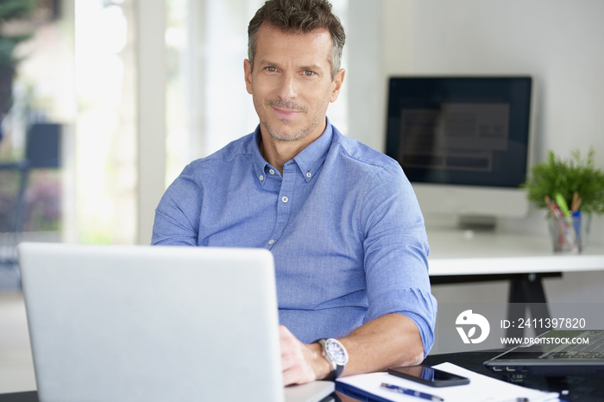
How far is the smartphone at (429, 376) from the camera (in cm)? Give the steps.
Opposite edges: (388, 370), (470, 381)
Physical size across the line of sight ~ 10.7 cm
Apparent size = sqrt((470 - 388)**2 + (381 - 370)**2) = 83 px
Focal length ~ 1180 px
Distance from the camera = focal length * physical size / apparent size = 1180 * 10.7 / 83 = 152.1 cm
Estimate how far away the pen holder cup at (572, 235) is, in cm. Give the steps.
Opposite edges: (548, 227), (589, 227)
Physical size across the line of sight ~ 9.1 cm
Apparent size = 589 - 548 = 41 px
Distance from the camera = focal length * physical size / apparent size = 1180 * 9.1 / 41 = 261.9 cm
